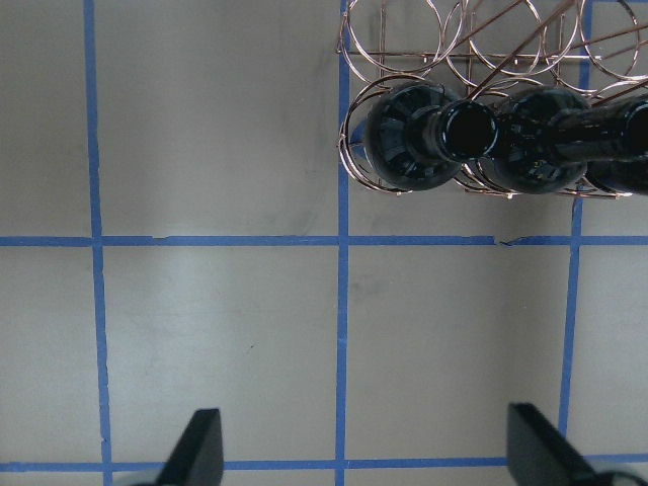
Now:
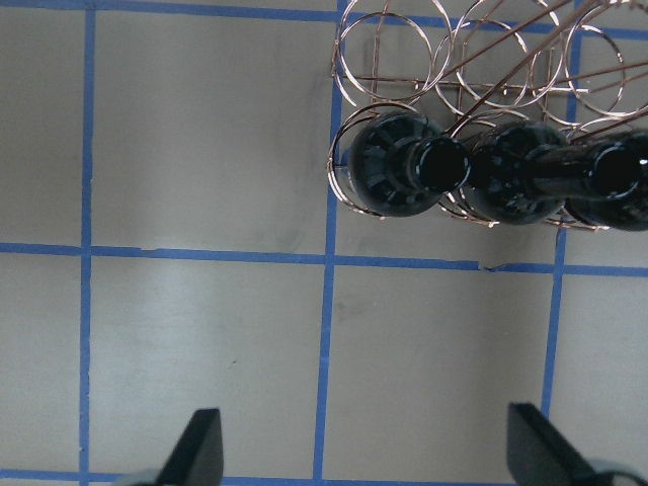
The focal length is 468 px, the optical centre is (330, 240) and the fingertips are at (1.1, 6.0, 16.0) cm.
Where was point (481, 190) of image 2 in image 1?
[501, 160]
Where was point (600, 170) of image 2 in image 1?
[632, 129]
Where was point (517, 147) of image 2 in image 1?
[538, 113]
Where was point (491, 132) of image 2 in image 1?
[507, 100]
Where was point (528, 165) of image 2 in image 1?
[550, 131]
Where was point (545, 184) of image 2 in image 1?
[569, 150]
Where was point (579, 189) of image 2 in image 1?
[609, 151]
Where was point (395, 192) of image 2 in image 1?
[414, 164]
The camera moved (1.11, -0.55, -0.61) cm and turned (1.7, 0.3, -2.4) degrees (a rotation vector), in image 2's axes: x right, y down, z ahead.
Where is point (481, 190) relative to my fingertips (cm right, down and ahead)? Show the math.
Match in image 1: (501, 160)
Lens distortion: small
With the camera's turn undone = (501, 160) rotated by (-1.7, -0.3, 2.4) degrees = (500, 181)
Parallax in x = 500 - 481 = 19 px
Pixels from centre = 500 - 330 = 170 px
Depth = (focal length × move right - pixels from centre × move ahead) / parallax = (468 × 1.11 - 170 × (-0.61)) / 19 = (519.48 - (-103.7)) / 19 = 623.18 / 19 = 32.8 cm
Right of the camera = (x - centre x) × depth / focal length = (481 - 330) × 32.8 / 468 = 10.6 cm
Down from the camera = (y - centre y) × depth / focal length = (190 - 240) × 32.8 / 468 = -3.5 cm
Offset = (right, down, depth) - fingertips = (10.6, -3.5, 32.8) - (1.1, 6.0, 16.0) = (9.5, -9.5, 16.8) cm
Between the fingers? no
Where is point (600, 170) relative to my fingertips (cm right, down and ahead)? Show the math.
Match in image 1: (632, 129)
Lens distortion: small
With the camera's turn undone = (632, 129) rotated by (-1.7, -0.3, 2.4) degrees = (631, 156)
Parallax in x = 631 - 600 = 31 px
Pixels from centre = 631 - 330 = 301 px
Depth = (focal length × move right - pixels from centre × move ahead) / parallax = (468 × 1.11 - 301 × (-0.61)) / 31 = (519.48 - (-183.61)) / 31 = 703.09 / 31 = 22.7 cm
Right of the camera = (x - centre x) × depth / focal length = (600 - 330) × 22.7 / 468 = 13.1 cm
Down from the camera = (y - centre y) × depth / focal length = (170 - 240) × 22.7 / 468 = -3.4 cm
Offset = (right, down, depth) - fingertips = (13.1, -3.4, 22.7) - (1.1, 6.0, 16.0) = (12.0, -9.4, 6.7) cm
Between the fingers? no
